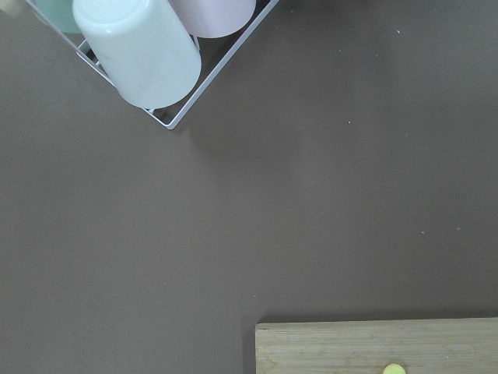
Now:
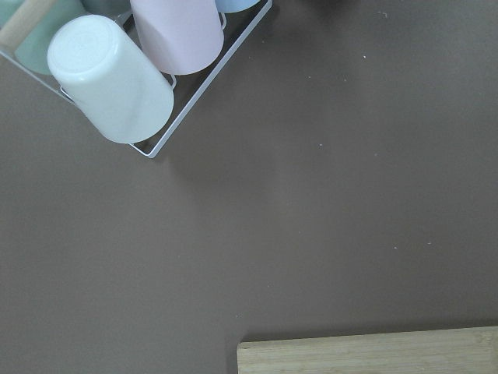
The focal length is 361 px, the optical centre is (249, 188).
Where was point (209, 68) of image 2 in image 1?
[237, 34]
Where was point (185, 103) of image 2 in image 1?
[209, 71]
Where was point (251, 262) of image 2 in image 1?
[272, 242]
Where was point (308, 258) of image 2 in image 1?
[331, 239]
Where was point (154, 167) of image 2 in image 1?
[173, 139]
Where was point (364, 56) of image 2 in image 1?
[398, 31]
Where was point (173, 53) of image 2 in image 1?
[205, 12]
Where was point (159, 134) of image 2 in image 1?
[180, 104]
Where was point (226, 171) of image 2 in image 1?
[248, 145]
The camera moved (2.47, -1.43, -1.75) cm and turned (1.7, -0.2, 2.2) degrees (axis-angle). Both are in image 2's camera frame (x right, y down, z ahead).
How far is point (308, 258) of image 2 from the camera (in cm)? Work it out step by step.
In image 1: (331, 239)
Lens distortion: small
Corrected for the turn = (331, 239) rotated by (-1.7, 0.2, -2.2) degrees = (335, 247)
Disparity in x = 335 − 308 = 27 px
Pixels from centre = 335 − 249 = 86 px
Depth = (focal length × move right − pixels from centre × move ahead) ÷ disparity = (361 × 2.47 − 86 × (-1.75)) ÷ 27 = (891.67 − (-150.5)) ÷ 27 = 1042.17 ÷ 27 = 38.6 cm
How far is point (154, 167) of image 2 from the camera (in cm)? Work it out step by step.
In image 1: (173, 139)
Lens distortion: small
Corrected for the turn = (173, 139) rotated by (-1.7, 0.2, -2.2) degrees = (173, 153)
Disparity in x = 173 − 154 = 19 px
Pixels from centre = 173 − 249 = -76 px
Depth = (focal length × move right − pixels from centre × move ahead) ÷ disparity = (361 × 2.47 − (-76) × (-1.75)) ÷ 19 = (891.67 − 133) ÷ 19 = 758.67 ÷ 19 = 39.9 cm
